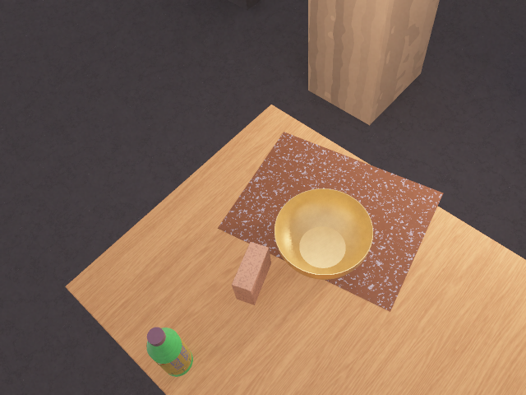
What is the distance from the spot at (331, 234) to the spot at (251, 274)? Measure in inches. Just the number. 8.9
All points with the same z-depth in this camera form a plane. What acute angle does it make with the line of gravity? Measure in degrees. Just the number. 57
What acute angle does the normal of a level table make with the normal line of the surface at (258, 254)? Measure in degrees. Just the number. 0
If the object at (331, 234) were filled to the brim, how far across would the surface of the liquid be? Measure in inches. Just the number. 8.0
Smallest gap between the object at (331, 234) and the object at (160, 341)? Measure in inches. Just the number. 10.1
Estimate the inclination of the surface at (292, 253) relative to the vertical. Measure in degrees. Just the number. 52
